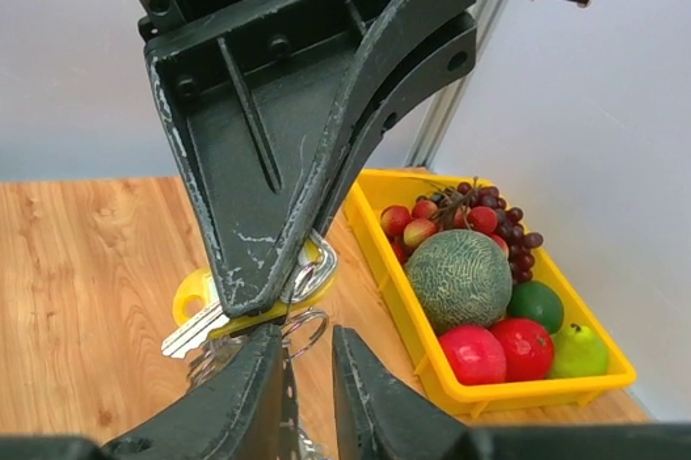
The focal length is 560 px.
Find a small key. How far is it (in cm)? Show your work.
Position in the image: (189, 337)
Endpoints: (166, 355), (222, 310)
Size in the image = sqrt((222 - 166)^2 + (355 - 310)^2) = 72 px
Real size: about 2.0 cm
Distance = focal length * real size / size in the image = 560 * 2.0 / 72 = 15.6 cm
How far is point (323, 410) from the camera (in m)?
0.555
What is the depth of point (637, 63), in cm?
66.2
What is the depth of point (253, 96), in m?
0.170
